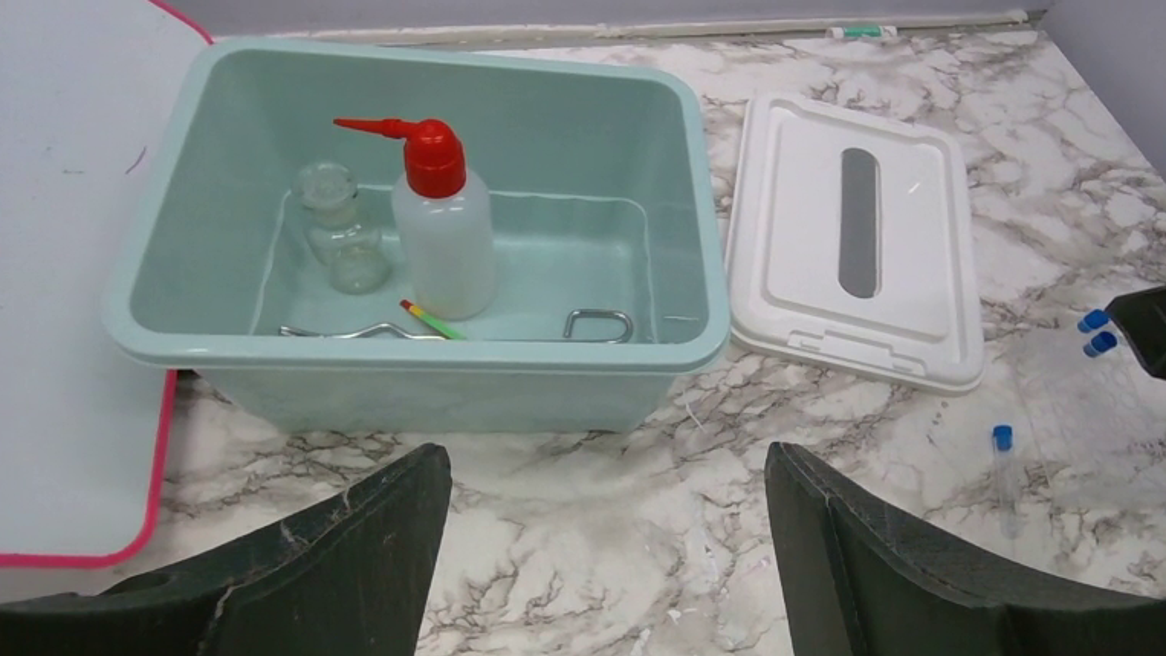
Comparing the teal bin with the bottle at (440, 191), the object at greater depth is the teal bin.
